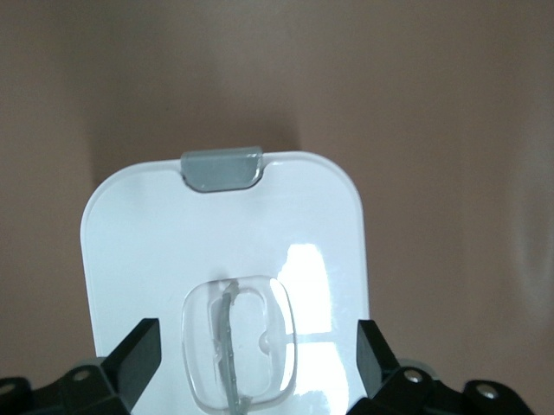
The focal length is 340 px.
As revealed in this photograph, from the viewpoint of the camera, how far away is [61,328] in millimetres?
406

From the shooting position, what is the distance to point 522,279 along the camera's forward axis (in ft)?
1.66

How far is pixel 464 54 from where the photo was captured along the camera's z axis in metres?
0.46

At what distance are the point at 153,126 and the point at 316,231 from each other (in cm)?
24.7

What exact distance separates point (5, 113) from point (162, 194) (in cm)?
26.3

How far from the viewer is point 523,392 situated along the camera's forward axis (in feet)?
1.72

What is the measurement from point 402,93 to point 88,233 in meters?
0.41

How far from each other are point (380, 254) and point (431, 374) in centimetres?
37.0

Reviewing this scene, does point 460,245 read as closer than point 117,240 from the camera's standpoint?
No

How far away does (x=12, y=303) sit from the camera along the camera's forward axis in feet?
1.30

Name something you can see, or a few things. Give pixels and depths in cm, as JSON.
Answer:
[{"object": "handle", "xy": [227, 350], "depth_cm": 28.7}]

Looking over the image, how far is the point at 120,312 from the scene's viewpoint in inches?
10.65

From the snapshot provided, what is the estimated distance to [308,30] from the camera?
421mm

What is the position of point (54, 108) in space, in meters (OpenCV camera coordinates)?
(-0.260, -0.119, 0.383)

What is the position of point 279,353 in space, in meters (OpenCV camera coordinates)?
(0.000, 0.126, 0.296)

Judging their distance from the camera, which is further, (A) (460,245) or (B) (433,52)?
(A) (460,245)

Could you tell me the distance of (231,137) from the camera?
41.8cm

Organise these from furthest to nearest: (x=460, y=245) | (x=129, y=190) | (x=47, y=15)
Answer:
(x=460, y=245) → (x=47, y=15) → (x=129, y=190)
